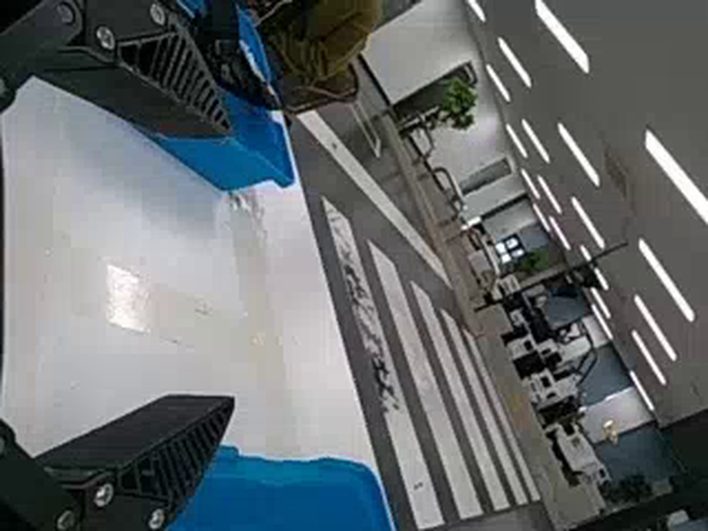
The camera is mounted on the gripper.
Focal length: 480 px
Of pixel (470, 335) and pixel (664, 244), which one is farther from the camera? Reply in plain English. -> Pixel (470, 335), by depth.
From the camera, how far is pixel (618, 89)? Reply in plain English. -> About 4.5 m from the camera.
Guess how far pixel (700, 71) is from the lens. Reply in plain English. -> The depth is 3.0 m.
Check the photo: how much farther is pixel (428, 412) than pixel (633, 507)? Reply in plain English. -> It's 2.1 m deeper.
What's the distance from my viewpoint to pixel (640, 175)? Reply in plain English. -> It's roughly 5.0 m from the lens.
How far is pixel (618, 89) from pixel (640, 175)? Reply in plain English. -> The distance is about 1.1 m.
